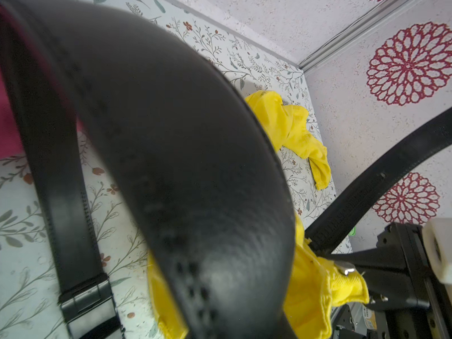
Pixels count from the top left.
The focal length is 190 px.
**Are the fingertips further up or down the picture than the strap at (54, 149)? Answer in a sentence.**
The fingertips are further down in the picture.

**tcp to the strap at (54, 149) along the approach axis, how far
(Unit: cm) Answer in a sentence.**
The approach depth from the fingertips to the strap at (54, 149) is about 11.0 centimetres.

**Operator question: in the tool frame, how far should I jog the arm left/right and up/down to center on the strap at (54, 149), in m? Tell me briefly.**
Shift 0.182 metres left and 0.020 metres up.

